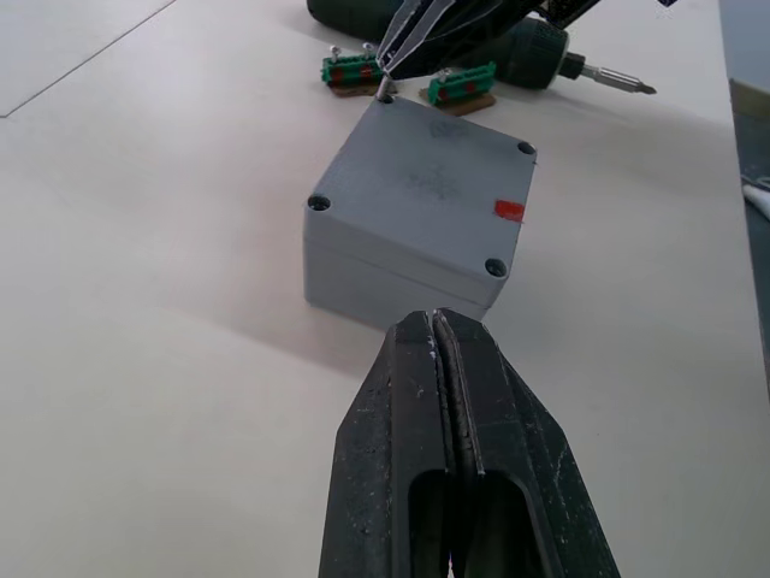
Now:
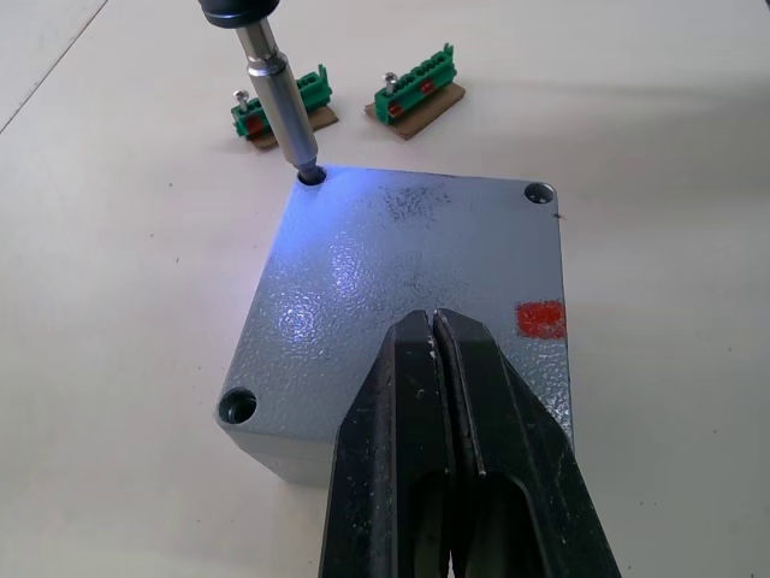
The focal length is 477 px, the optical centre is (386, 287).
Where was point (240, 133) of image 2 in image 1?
[324, 78]
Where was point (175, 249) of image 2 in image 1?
[256, 141]
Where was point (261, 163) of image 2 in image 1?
[333, 104]
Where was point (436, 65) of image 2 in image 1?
[480, 74]
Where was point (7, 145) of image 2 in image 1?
[141, 35]
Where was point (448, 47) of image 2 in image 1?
[491, 65]
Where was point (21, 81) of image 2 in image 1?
out of view
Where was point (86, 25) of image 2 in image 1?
out of view
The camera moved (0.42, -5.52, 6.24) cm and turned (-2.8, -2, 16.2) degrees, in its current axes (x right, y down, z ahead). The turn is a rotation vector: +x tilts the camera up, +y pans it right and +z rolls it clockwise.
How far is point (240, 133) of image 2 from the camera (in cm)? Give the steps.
Match in image 1: (324, 78)
Lens distortion: small
Corrected for the turn = (324, 78) rotated by (2.8, 2, -16.2) degrees = (280, 75)
Shift in y = 75 - 133 = -58 px
Pixels from centre = 75 - 287 = -212 px
Depth = (focal length × move down - pixels from centre × move ahead) / shift = (477 × (-5.52) - (-212) × 6.24) / (-58) = (-2633.04 - (-1322.88)) / (-58) = -1310.16 / (-58) = 22.6 cm
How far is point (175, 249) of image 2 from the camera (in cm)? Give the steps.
Match in image 1: (256, 141)
Lens distortion: small
Corrected for the turn = (256, 141) rotated by (2.8, 2, -16.2) degrees = (233, 157)
Shift in y = 157 - 249 = -92 px
Pixels from centre = 157 - 287 = -130 px
Depth = (focal length × move down - pixels from centre × move ahead) / shift = (477 × (-5.52) - (-130) × 6.24) / (-92) = (-2633.04 - (-811.2)) / (-92) = -1821.84 / (-92) = 19.8 cm
